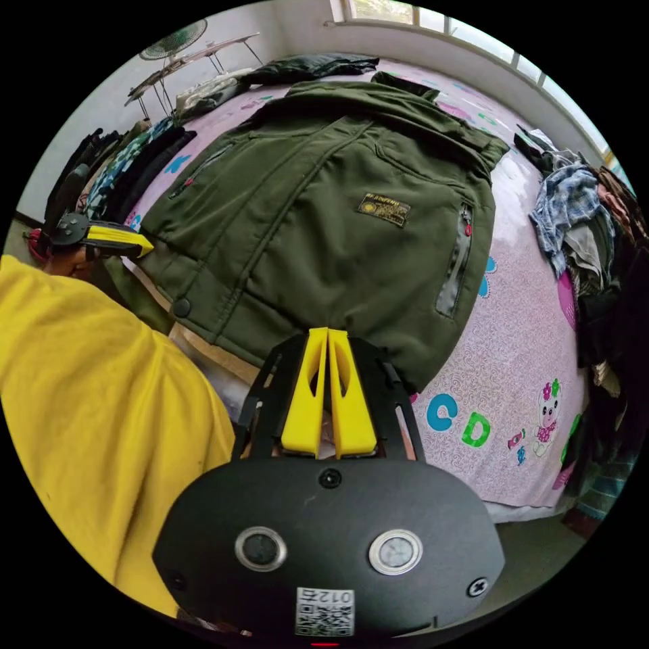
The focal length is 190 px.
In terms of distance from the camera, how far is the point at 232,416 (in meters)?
0.179

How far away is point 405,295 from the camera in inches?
5.97

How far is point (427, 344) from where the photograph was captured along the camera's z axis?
142mm

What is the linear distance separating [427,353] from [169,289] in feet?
0.910

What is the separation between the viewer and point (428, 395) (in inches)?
6.64

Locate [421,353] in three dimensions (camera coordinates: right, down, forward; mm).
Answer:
(75, 18, 140)

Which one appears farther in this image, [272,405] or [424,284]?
[424,284]

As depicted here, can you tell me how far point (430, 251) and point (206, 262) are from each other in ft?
0.732

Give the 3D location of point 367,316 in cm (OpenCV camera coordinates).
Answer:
(3.2, -1.2, 14.9)

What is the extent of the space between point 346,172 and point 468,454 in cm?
35.3

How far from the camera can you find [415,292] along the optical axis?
15.2 centimetres

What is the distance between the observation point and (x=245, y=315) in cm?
16.6

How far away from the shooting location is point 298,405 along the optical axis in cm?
7.1

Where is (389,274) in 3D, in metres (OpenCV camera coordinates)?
(0.055, -0.050, 0.157)

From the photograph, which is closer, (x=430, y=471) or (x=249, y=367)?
(x=430, y=471)

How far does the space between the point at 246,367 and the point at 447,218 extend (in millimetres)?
265

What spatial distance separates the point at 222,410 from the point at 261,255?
155mm

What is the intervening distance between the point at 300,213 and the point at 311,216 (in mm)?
13

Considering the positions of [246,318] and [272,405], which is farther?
[246,318]

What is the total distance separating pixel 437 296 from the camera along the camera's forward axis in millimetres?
150

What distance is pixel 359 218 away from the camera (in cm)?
17.1

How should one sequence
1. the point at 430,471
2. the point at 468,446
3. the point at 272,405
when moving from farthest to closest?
the point at 468,446 > the point at 272,405 > the point at 430,471

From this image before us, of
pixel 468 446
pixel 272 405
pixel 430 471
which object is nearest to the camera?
pixel 430 471
